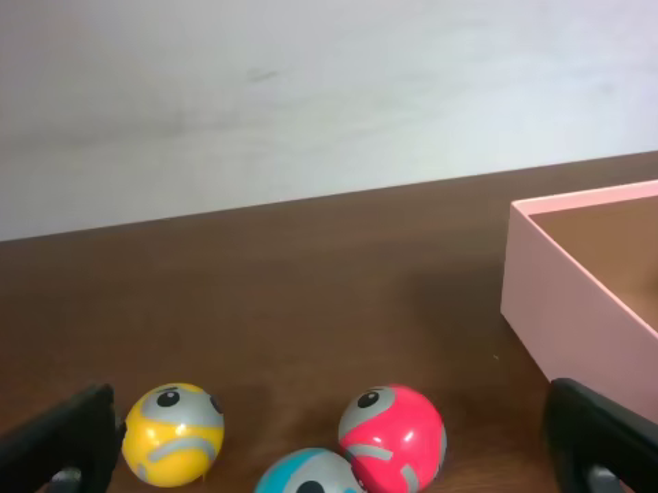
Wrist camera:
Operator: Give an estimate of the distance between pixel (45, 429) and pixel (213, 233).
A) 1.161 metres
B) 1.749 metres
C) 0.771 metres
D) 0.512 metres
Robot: D)
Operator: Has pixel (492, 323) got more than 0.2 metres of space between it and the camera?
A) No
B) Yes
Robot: B)
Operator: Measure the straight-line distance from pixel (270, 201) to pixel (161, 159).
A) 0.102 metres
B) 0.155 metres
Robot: B)
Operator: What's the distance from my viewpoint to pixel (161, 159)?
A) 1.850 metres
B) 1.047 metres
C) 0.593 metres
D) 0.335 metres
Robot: C)
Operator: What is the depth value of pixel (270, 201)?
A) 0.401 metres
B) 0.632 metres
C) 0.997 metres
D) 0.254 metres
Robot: B)
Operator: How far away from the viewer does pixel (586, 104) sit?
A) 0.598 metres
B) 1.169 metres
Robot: A)
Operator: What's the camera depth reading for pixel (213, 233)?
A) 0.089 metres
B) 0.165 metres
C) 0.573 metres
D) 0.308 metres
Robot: C)
